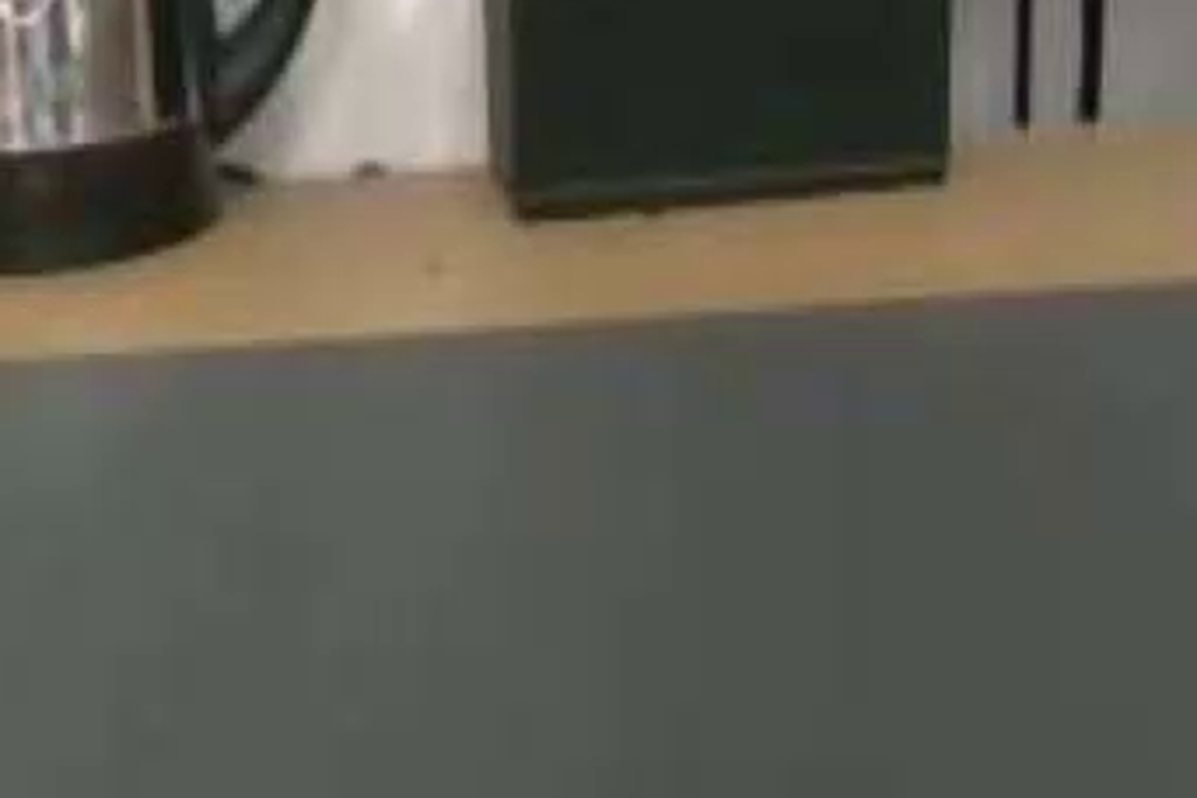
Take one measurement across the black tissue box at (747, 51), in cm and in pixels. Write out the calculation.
Real span ≈ 20.1 cm
Edges: (489, 68), (950, 39)
Span in the image = √((950 - 489)² + (68 - 39)²) = 462 px
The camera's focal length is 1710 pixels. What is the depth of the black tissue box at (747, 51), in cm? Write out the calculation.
Distance = focal length × real span / span in the image = 1710 × 20.1 / 462 = 74.4 cm
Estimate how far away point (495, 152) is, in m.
0.78
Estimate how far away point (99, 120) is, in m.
0.69
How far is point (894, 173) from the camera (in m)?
0.74
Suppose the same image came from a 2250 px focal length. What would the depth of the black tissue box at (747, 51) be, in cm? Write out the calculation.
Distance = focal length × real span / span in the image = 2250 × 20.1 / 462 = 97.9 cm
